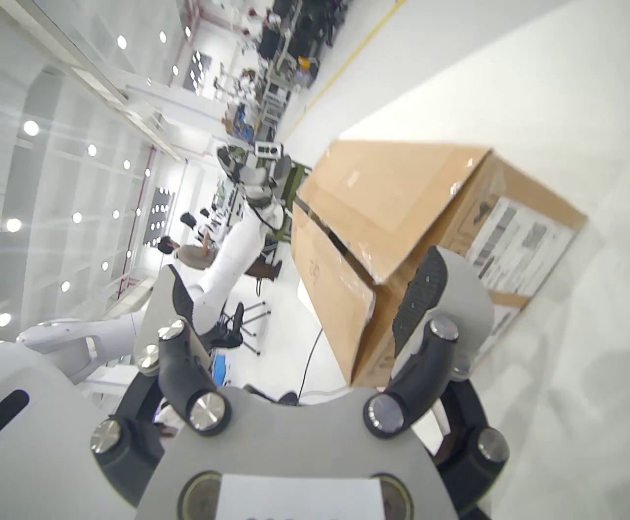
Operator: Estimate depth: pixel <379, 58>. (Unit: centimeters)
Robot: Around 214.1 cm.
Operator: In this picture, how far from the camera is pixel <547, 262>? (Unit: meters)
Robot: Around 0.210 m.
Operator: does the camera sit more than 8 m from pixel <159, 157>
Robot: No.
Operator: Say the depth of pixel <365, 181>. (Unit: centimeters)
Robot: Around 26.3 cm.
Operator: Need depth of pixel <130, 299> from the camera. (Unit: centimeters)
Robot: Around 604.0 cm.
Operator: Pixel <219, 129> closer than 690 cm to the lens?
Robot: Yes.
